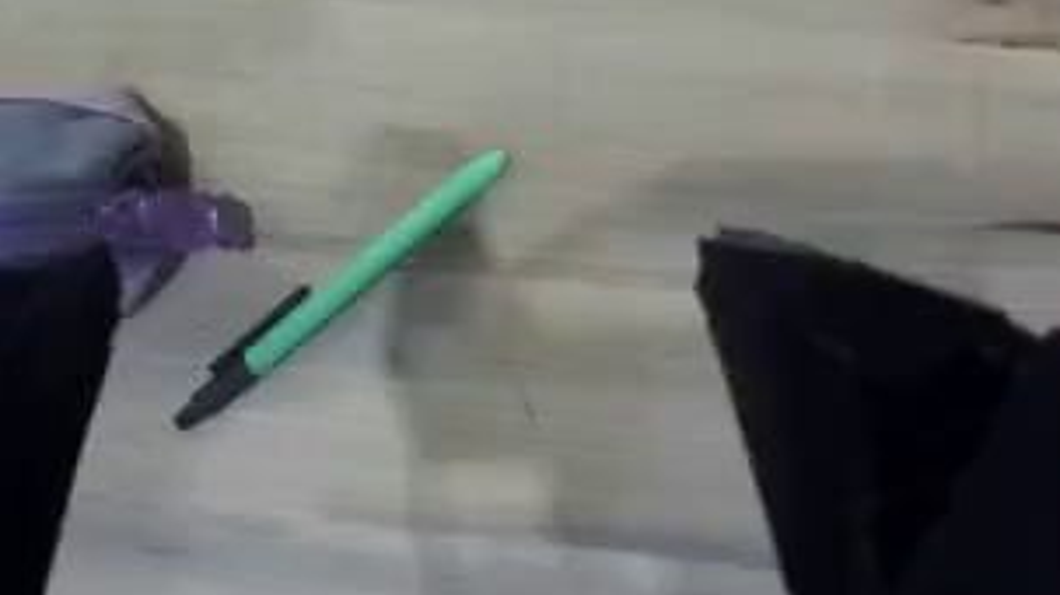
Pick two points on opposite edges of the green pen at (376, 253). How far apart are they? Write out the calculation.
True size ≈ 14.6 cm
Endpoints: (175, 423), (499, 150)
Size in pixels = √((499 − 175)² + (423 − 150)²) = 424 px
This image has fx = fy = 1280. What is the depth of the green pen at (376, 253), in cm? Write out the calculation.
Distance from the camera = focal length × true size ÷ size in pixels = 1280 × 14.6 ÷ 424 = 44.1 cm
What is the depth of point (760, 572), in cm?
42.1
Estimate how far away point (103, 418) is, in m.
0.45
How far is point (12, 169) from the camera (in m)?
0.38
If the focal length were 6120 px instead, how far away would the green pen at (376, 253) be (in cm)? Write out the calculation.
Distance from the camera = focal length × true size ÷ size in pixels = 6120 × 14.6 ÷ 424 = 210.7 cm
